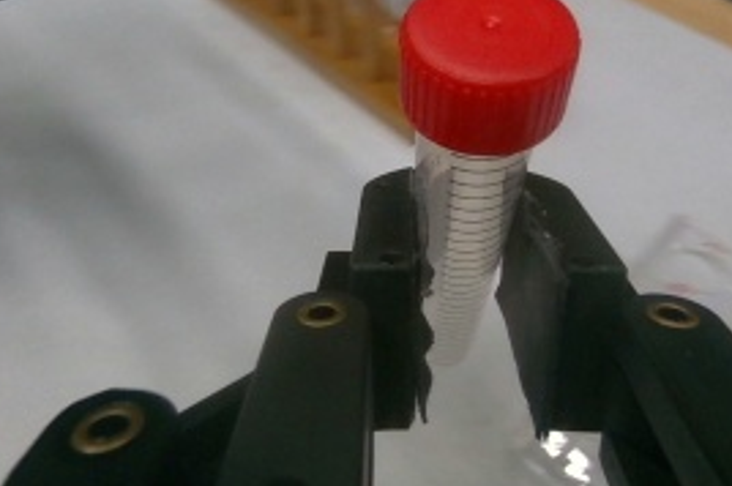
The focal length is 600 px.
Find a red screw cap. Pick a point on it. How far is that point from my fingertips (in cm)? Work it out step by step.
Where the fingertips would meet: at (450, 225), depth ≈ 11.2 cm
Red screw cap: at (490, 39), depth ≈ 5.5 cm
Forward = object depth - fingertip depth = 5.5 - 11.2 = -5.7 cm
Right of the fingertips ≈ -0.1 cm
Down from the fingertips ≈ -2.1 cm
Total distance = √(forward² + right² + down²) = √((-5.7)² + (-0.1)² + (-2.1)²) = 6.1 cm
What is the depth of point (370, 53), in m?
0.326
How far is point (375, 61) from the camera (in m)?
0.330
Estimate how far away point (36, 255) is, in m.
0.273
